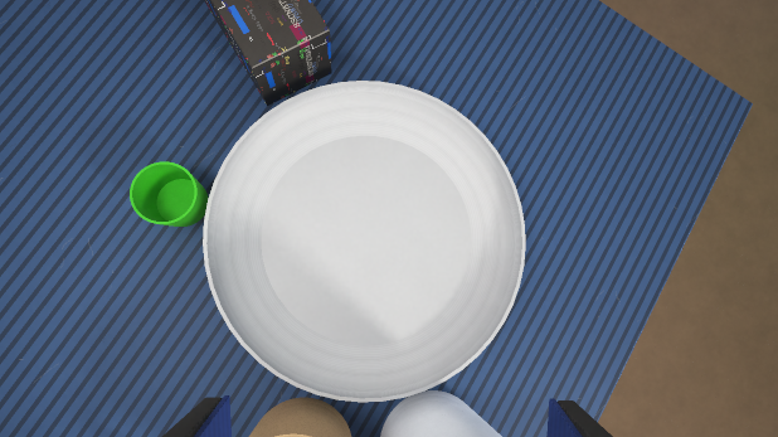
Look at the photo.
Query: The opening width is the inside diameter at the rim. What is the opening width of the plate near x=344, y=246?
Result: about 10.1 inches
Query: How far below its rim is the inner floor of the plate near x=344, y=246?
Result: about 1.0 inches
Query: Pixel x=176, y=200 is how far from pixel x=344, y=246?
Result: about 5.7 inches
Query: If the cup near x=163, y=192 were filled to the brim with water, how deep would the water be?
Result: about 1.4 inches
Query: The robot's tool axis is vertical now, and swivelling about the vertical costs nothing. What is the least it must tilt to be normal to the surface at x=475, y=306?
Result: about 25 deg
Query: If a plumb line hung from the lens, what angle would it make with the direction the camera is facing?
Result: about 11 deg
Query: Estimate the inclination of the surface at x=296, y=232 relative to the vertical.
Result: about 90 deg
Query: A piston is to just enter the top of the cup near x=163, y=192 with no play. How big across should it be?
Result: about 1.8 inches
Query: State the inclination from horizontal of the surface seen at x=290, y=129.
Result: about 30 deg
